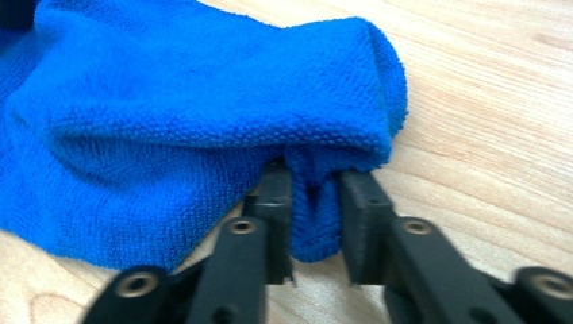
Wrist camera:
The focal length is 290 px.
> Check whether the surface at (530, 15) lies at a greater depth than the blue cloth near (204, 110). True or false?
True.
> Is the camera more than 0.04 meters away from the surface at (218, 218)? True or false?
True.
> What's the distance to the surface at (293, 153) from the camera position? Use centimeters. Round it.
It's roughly 9 centimeters from the lens.
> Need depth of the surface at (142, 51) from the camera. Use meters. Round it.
Roughly 0.16 meters.
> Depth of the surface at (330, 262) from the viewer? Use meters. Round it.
0.09 meters or so.
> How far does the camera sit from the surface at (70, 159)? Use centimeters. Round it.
The surface at (70, 159) sits about 10 centimeters away.
